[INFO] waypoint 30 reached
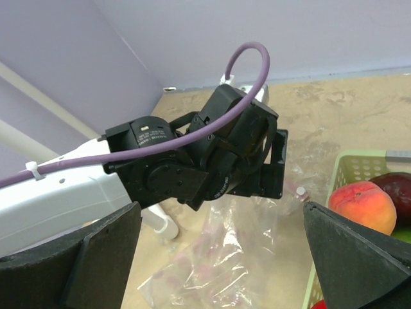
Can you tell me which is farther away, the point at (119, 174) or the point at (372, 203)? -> point at (372, 203)
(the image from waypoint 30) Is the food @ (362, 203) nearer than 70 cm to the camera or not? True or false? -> true
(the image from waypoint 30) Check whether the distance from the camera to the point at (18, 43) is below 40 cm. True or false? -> false
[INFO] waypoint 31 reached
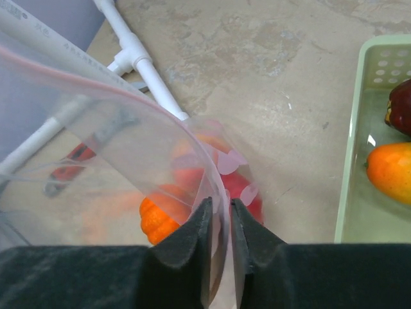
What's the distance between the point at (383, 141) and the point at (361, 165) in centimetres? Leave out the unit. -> 3.7
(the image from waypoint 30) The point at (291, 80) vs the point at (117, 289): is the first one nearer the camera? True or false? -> false
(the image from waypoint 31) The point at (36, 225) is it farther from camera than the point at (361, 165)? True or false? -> true
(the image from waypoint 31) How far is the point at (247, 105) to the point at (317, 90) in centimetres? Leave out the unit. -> 9.4
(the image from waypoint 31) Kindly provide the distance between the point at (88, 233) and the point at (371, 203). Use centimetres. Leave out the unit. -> 39.8
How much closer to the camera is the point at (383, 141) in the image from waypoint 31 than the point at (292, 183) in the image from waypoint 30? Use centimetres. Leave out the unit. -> 20.9
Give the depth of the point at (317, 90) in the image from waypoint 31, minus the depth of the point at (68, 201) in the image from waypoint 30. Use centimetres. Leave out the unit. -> 11.5
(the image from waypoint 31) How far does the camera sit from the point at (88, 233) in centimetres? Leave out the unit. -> 44.0
